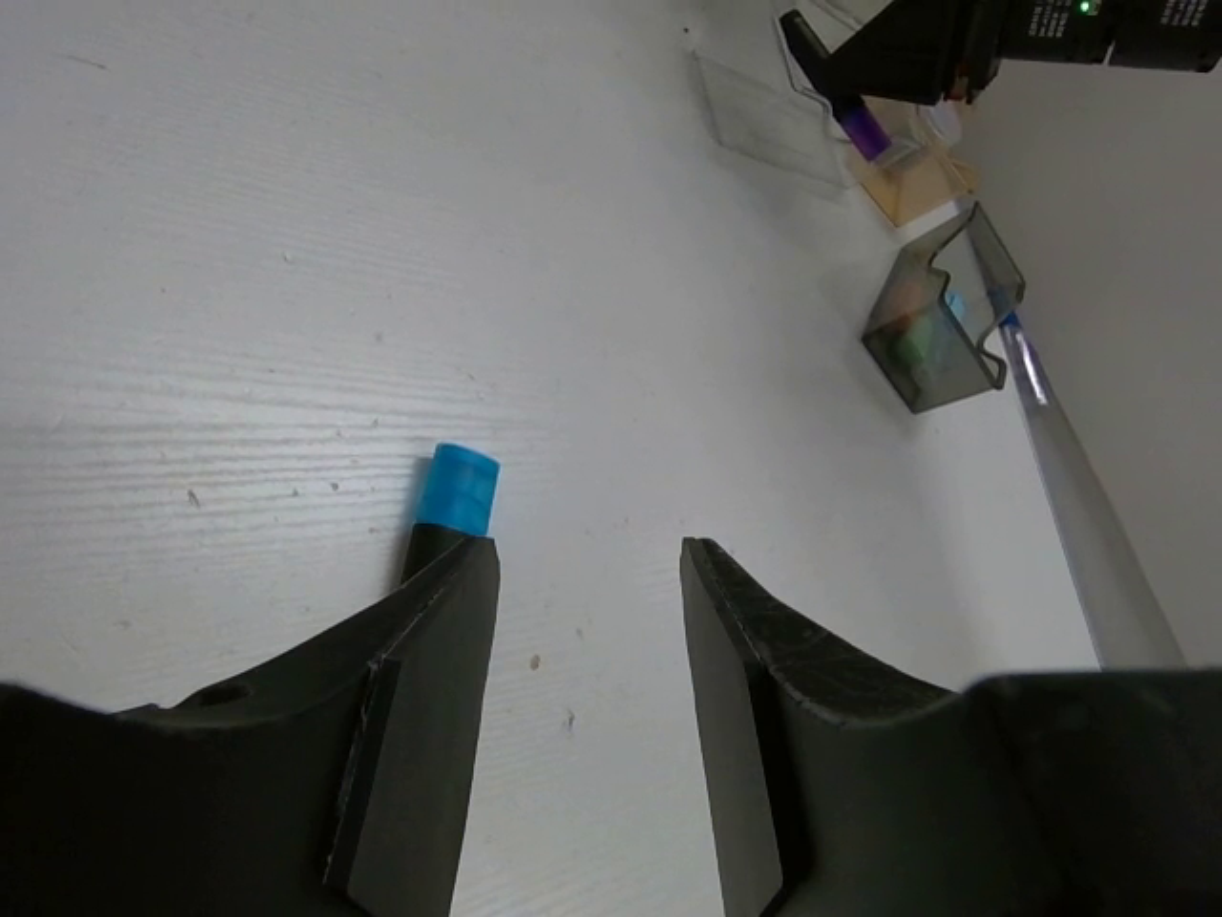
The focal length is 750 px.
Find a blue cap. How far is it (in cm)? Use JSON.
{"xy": [461, 486], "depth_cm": 26.8}
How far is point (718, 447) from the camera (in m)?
0.392
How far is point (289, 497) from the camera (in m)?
0.245
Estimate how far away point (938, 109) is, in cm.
61.5
